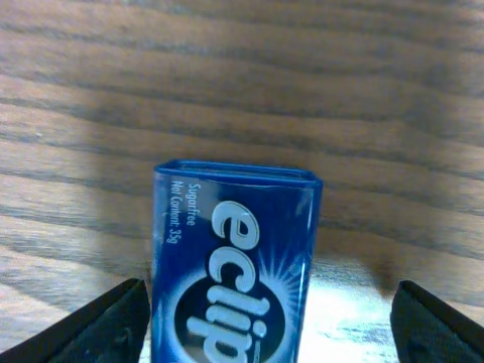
Question: Where is the blue packet at <237, 211> relative to my fingertips, in my own frame? [cm]
Answer: Left 0.6 cm, up 3.5 cm, back 0.9 cm

